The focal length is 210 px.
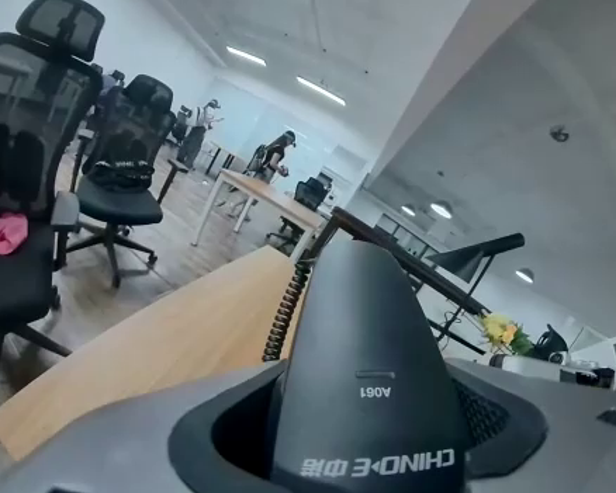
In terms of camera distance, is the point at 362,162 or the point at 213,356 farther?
the point at 362,162

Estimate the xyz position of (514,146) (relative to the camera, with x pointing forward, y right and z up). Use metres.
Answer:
(1.920, 2.731, 1.468)

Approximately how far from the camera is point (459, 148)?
2871 mm

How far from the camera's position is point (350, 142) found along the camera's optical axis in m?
4.85

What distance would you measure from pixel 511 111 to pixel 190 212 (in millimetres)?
4078

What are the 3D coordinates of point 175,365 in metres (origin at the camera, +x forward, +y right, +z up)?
(0.232, -0.172, -0.143)

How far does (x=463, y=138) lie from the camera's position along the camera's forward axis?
2621mm

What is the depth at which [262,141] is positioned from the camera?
4.88 meters

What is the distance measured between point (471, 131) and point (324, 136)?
3.34 m

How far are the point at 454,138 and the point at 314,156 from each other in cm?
314.7

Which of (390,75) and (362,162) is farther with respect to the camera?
(362,162)

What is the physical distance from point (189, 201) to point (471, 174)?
4693 mm

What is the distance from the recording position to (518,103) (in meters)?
1.42

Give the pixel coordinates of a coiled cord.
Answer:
(281, 313)

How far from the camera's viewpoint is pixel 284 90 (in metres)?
4.68

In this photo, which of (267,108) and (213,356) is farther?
(267,108)

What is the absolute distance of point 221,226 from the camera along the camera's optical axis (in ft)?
8.71

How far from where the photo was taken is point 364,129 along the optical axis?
4.64 meters
